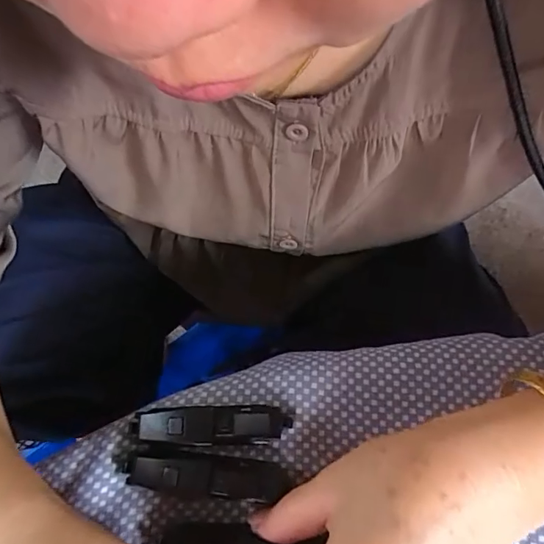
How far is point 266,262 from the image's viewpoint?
412mm

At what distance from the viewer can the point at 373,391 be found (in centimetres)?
23.6

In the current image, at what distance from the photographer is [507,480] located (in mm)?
158

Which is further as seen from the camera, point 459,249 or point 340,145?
point 459,249

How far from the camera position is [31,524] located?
17.8cm

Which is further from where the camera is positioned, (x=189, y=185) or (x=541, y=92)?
(x=189, y=185)

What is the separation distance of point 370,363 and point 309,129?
0.434ft

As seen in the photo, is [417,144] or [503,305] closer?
[417,144]

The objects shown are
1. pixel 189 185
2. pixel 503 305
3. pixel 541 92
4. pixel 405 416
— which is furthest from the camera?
pixel 503 305

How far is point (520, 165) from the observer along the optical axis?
9.37 inches

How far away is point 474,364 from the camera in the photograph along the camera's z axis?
0.238 m

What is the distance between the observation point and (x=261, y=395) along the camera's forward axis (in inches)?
9.40

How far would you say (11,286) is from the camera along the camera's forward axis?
0.330 meters

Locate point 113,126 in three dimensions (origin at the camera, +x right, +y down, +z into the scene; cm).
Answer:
(-9.0, -8.3, 25.5)

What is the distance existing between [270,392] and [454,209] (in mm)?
151

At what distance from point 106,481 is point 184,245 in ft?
0.742

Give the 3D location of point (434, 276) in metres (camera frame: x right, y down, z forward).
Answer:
(0.143, 0.004, 0.394)

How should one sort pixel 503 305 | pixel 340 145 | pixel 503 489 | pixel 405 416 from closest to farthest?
1. pixel 503 489
2. pixel 405 416
3. pixel 340 145
4. pixel 503 305

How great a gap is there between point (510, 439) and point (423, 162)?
0.526 feet

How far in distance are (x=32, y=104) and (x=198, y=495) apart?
0.206m

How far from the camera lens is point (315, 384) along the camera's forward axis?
0.238 m

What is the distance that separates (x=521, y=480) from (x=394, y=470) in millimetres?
44

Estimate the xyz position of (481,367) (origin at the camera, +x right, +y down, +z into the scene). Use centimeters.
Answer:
(11.1, 5.1, 23.7)
